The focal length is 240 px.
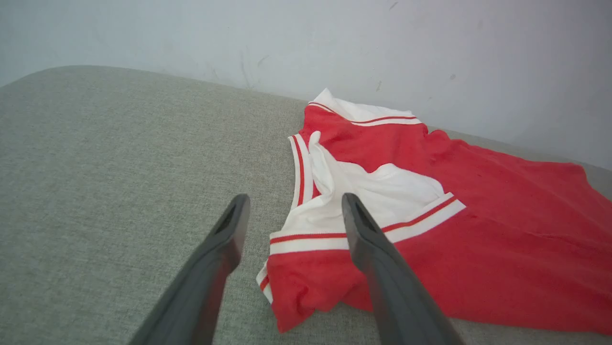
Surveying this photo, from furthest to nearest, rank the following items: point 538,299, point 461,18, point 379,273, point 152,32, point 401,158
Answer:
point 152,32
point 461,18
point 401,158
point 538,299
point 379,273

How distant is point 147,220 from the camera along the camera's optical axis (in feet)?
0.530

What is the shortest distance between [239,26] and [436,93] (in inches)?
15.25

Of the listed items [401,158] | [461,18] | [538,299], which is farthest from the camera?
[461,18]

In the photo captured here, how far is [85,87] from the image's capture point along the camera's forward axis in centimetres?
28.5

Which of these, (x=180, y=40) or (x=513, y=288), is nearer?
(x=513, y=288)

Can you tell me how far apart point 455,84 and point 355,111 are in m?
0.266

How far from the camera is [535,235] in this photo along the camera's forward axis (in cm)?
19.3

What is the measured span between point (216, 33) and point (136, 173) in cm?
33.1

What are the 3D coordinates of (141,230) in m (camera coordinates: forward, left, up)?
(0.156, 0.109, -0.042)

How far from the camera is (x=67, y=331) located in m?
0.113

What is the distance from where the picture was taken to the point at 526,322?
14.5 cm

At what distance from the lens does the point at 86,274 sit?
133mm

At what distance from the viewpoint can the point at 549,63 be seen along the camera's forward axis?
38.3cm

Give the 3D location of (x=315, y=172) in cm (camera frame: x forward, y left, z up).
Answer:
(19.0, -1.0, -0.4)

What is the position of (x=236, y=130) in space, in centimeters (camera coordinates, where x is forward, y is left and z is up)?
(25.2, 7.1, 4.1)

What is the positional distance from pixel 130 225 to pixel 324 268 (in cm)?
13.3

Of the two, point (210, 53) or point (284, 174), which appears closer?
point (284, 174)

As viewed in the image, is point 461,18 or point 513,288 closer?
point 513,288

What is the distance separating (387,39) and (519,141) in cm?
39.3

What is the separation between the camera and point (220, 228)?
8.1cm

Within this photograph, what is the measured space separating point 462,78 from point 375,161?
33.7cm

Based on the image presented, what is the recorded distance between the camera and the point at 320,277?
0.131 metres
